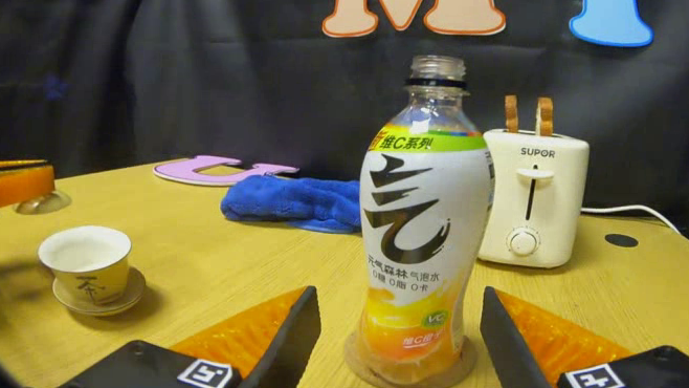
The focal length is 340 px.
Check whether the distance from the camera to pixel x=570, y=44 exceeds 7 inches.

yep

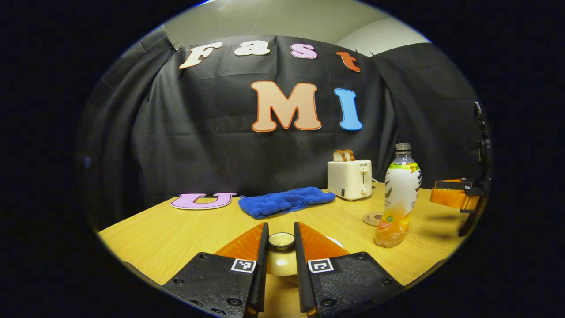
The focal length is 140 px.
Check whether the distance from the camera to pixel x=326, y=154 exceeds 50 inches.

nope

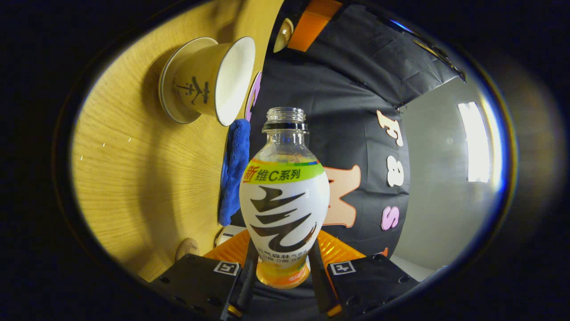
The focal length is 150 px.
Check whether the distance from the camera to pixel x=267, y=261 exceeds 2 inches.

yep

